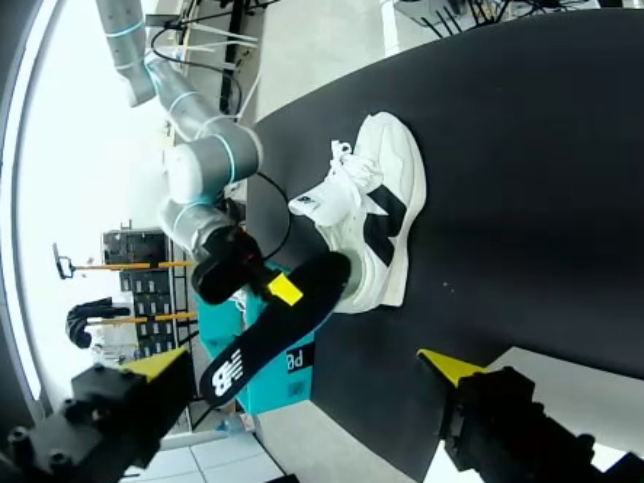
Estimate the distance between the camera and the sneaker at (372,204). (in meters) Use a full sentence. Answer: The estimated depth of the sneaker at (372,204) from the camera is 0.395m.
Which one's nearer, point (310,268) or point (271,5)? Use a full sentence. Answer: Out of point (310,268) and point (271,5), closest to the camera is point (310,268).
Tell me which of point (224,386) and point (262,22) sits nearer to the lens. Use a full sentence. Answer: Out of point (224,386) and point (262,22), closest to the camera is point (224,386).
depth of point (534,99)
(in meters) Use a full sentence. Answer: The estimated depth of point (534,99) from the camera is 0.262m.
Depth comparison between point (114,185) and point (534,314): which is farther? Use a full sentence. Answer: Between point (534,314) and point (114,185), the one that lies farther from the camera is point (114,185).
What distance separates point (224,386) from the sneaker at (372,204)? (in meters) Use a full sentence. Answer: The distance separating point (224,386) and the sneaker at (372,204) is roughly 0.295m.
